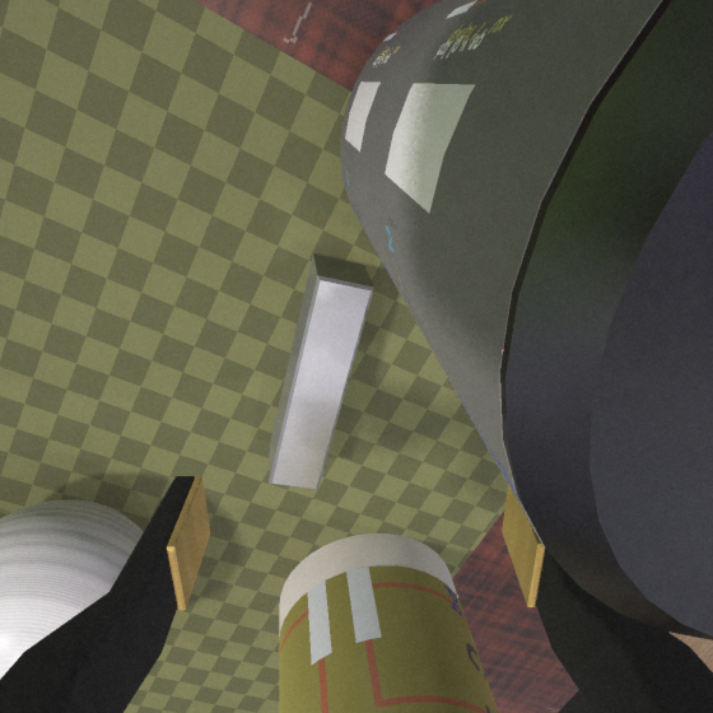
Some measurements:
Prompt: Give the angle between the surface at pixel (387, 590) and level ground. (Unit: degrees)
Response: 90

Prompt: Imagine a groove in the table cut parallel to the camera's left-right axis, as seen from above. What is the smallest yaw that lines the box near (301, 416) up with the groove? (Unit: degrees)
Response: 76

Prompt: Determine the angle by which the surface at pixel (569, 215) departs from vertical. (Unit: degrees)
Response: 45

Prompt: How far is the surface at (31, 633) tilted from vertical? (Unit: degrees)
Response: 53

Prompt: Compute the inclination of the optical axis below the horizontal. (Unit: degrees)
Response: 63

